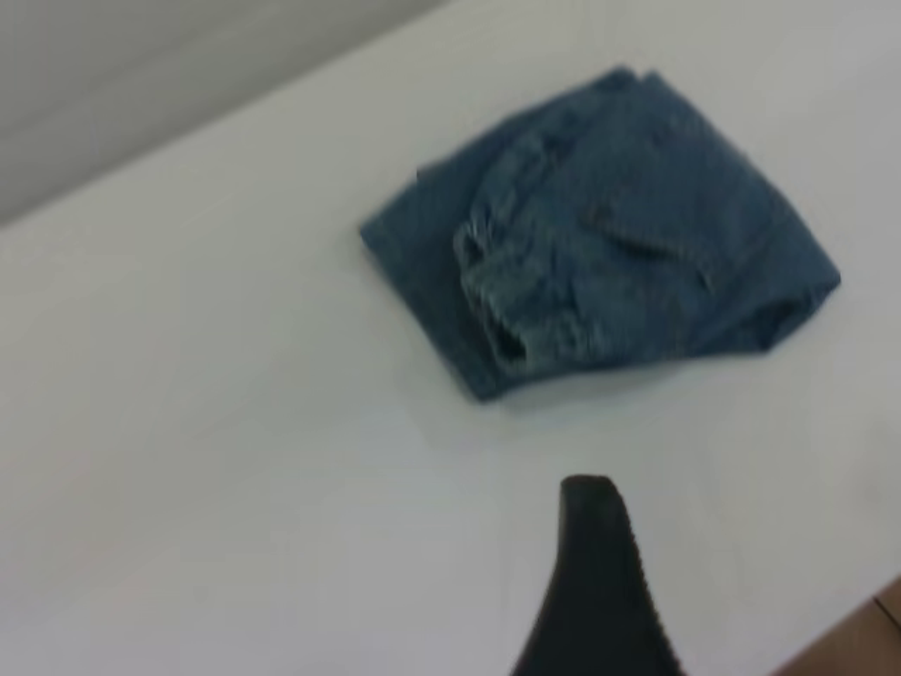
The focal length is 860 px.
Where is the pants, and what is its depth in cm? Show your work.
Location: (620, 227)
Edges: (451, 363), (744, 157)
Apparent size = √((744 - 451)² + (363 - 157)²) = 358 px
True size ≈ 25.7 cm
Depth = focal length · true size / apparent size = 860 · 25.7 / 358 = 61.7 cm
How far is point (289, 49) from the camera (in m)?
0.747
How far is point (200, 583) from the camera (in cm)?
54.3
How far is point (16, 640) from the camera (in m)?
0.527
